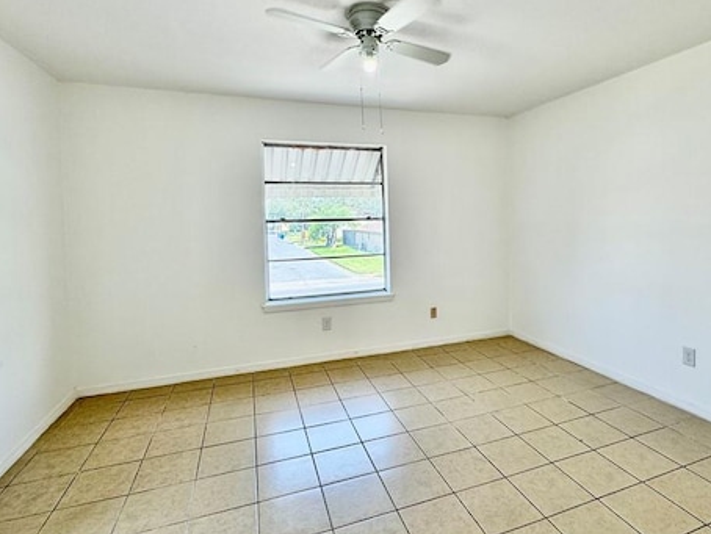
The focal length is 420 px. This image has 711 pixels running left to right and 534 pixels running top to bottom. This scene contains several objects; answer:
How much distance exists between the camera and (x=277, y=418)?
9.63 ft

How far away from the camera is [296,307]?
3.79 metres

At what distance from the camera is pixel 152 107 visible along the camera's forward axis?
3.34 meters

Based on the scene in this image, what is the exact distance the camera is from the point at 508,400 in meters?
2.97

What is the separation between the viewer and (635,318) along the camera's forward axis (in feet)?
9.69

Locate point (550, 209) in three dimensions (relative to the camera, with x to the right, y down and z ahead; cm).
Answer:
(182, -54, 370)

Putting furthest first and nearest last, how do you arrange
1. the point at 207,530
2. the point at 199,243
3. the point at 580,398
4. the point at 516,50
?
the point at 199,243
the point at 580,398
the point at 516,50
the point at 207,530

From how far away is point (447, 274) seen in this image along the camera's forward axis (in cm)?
419

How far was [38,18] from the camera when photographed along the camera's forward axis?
2.18 m

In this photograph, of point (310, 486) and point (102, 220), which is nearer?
point (310, 486)

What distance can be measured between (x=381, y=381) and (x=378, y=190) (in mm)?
1733

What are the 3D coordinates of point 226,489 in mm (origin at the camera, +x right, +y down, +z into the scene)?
(-610, 1074, 2241)

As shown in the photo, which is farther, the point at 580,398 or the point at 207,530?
the point at 580,398

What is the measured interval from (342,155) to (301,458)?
8.26 feet

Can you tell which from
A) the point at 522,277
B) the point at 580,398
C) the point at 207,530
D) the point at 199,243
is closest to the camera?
the point at 207,530

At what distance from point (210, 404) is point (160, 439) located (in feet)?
1.50

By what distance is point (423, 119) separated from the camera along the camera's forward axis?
3.95 meters

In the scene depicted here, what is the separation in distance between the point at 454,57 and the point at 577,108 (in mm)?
1416

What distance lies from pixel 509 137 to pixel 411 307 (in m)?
2.04

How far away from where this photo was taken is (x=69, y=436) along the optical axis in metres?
2.88

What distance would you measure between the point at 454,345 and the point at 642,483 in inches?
89.4

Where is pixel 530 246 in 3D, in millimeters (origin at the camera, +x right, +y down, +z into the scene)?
(1747, -212, 4016)
